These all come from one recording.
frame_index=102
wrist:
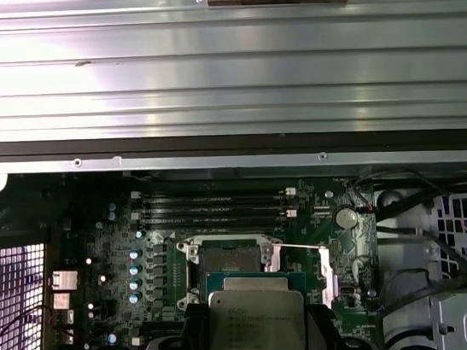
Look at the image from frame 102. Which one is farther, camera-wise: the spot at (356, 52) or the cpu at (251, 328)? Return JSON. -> {"estimate": "spot at (356, 52)"}
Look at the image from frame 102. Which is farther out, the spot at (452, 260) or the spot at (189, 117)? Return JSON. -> {"estimate": "spot at (189, 117)"}
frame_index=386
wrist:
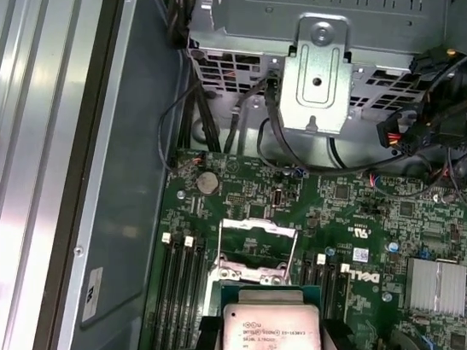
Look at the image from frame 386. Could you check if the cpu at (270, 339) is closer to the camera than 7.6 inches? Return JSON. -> {"estimate": true}
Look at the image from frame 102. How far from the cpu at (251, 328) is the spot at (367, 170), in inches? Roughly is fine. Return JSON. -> {"estimate_in": 8}
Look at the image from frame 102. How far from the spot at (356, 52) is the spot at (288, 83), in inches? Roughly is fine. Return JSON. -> {"estimate_in": 3}
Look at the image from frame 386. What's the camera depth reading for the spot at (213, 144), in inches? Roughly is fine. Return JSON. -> {"estimate_in": 13}
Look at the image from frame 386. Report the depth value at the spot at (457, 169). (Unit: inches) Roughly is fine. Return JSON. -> {"estimate_in": 12}
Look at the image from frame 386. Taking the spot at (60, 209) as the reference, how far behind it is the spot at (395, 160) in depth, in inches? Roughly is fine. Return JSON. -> {"estimate_in": 5}
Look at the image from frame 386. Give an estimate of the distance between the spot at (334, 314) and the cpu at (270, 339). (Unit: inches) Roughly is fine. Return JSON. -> {"estimate_in": 7}
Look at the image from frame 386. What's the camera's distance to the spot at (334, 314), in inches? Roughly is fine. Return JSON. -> {"estimate_in": 12}
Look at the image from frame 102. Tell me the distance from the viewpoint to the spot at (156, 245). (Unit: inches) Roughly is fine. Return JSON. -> {"estimate_in": 13}
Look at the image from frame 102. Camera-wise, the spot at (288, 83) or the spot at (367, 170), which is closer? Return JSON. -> {"estimate": "spot at (367, 170)"}
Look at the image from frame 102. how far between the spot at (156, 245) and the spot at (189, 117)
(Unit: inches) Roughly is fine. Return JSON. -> {"estimate_in": 6}
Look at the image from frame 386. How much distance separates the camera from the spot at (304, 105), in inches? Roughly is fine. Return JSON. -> {"estimate_in": 9}
